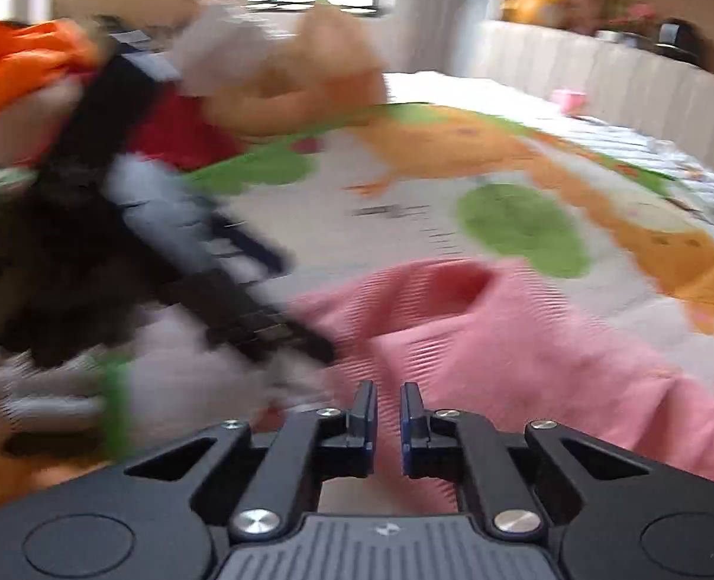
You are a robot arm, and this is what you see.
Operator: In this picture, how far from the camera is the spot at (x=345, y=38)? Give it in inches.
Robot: 24.7 in
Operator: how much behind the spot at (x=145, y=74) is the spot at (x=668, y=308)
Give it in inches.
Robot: 7.9 in
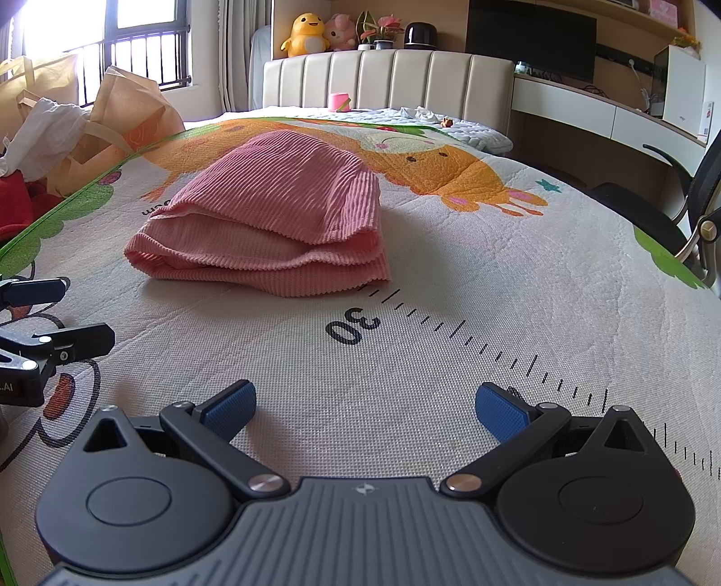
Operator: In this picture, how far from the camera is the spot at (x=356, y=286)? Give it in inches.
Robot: 8.5 in
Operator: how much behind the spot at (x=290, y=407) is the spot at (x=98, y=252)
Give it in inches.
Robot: 4.3 in
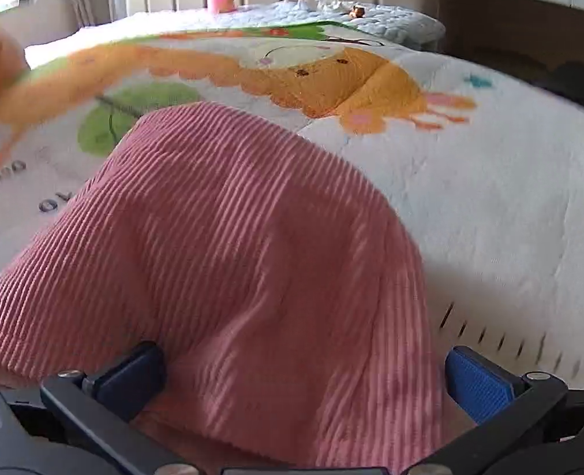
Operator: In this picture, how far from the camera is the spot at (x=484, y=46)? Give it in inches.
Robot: 61.2 in
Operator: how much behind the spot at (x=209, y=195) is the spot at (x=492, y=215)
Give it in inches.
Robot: 3.8 in
